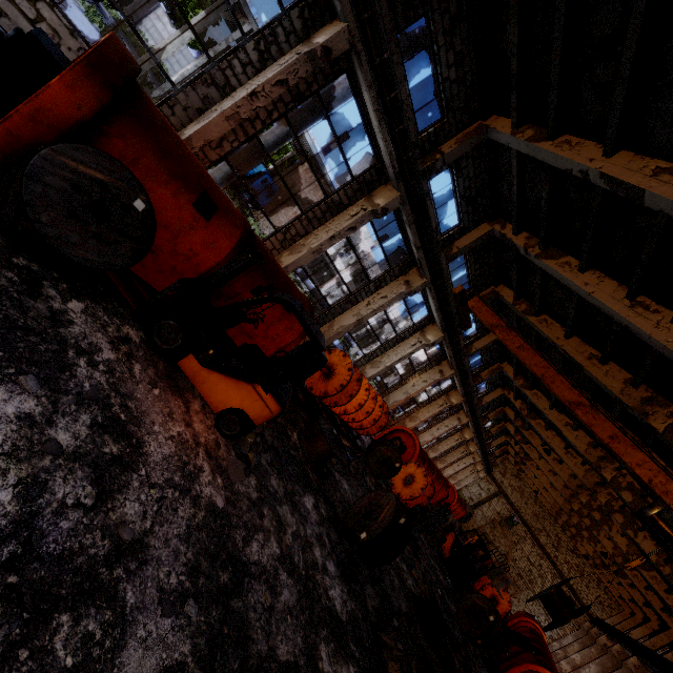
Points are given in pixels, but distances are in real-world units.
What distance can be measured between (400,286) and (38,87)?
12.4 m

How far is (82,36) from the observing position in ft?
22.9

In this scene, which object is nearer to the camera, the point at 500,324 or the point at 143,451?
the point at 143,451

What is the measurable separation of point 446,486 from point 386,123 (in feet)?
87.1

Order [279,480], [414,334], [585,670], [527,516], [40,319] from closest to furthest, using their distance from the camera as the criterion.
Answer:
[40,319] < [279,480] < [414,334] < [585,670] < [527,516]

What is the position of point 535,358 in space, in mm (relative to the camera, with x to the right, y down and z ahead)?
(8453, 914, 14273)

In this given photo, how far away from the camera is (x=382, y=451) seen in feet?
48.0

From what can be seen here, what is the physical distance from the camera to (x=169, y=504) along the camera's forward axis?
4012mm

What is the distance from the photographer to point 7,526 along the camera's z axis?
2584 mm

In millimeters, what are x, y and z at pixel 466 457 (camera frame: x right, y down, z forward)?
(15015, 14043, 38906)

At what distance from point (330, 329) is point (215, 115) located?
29.7ft

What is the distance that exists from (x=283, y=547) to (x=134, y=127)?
6.98m

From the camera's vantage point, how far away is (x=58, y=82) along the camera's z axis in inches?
163

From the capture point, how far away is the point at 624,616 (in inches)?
1326

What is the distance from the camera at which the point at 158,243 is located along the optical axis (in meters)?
6.00

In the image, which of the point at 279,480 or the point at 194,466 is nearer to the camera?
the point at 194,466

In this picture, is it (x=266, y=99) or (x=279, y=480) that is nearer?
(x=279, y=480)

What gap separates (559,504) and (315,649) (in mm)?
38158

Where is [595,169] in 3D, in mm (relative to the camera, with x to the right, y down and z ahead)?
(6500, -4179, 8438)

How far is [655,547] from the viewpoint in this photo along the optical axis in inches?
787

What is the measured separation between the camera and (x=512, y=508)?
4212 cm

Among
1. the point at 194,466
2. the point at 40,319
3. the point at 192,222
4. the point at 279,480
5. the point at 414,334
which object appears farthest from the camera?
the point at 414,334

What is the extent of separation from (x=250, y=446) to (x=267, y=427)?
90 centimetres
